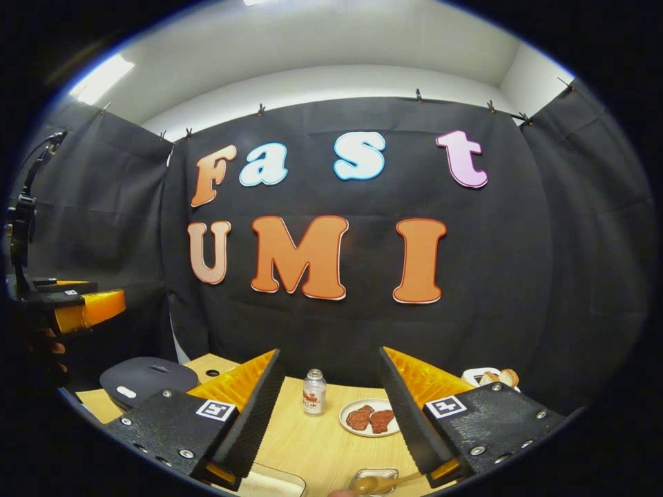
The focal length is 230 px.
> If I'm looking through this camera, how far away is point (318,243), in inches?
29.6
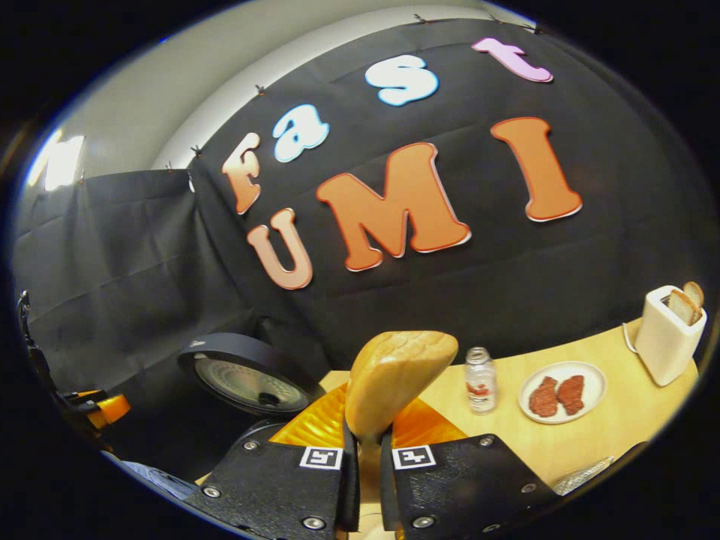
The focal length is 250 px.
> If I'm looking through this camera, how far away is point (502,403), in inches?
15.0
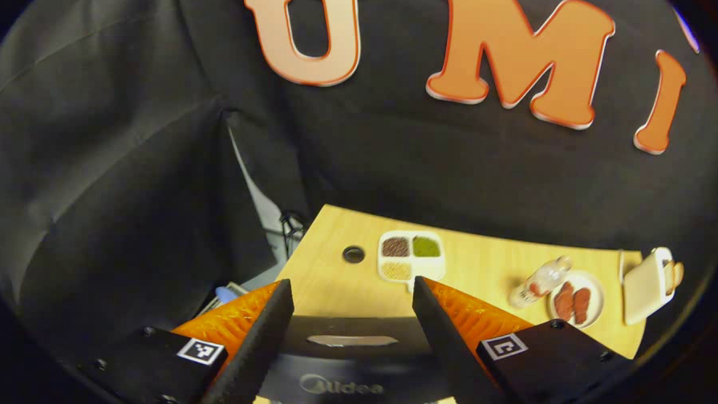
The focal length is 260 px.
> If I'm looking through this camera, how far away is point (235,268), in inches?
45.9
